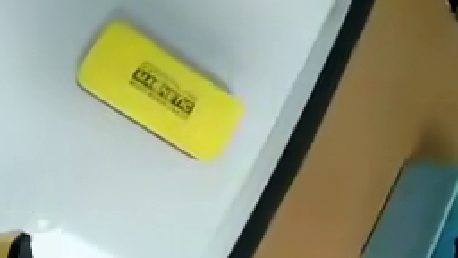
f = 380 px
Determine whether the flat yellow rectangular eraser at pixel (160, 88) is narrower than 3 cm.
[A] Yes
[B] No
B
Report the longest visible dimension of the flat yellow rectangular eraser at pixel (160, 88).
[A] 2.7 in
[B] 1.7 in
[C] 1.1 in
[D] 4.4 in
D
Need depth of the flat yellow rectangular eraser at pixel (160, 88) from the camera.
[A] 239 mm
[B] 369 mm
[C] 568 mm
A
